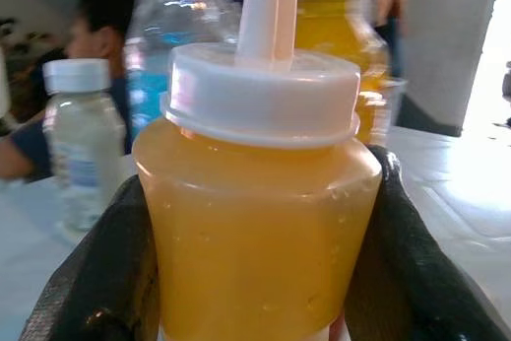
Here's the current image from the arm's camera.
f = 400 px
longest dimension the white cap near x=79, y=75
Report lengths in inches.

About 1.8 inches.

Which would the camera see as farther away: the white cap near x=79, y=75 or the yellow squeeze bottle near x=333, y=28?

The white cap.

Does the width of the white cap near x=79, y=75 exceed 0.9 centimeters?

Yes.

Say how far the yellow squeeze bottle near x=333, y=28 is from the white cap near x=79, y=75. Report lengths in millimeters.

About 187 millimeters.

